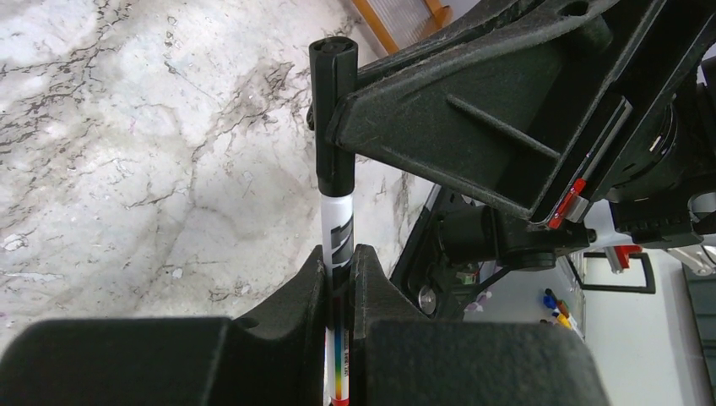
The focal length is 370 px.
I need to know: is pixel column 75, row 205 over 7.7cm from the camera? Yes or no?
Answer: yes
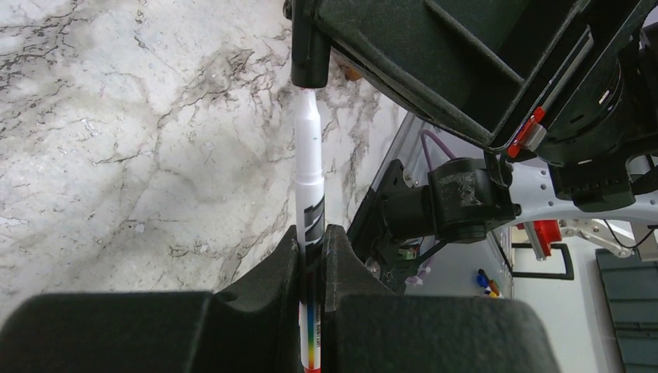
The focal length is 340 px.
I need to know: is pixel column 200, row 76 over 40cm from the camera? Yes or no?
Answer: no
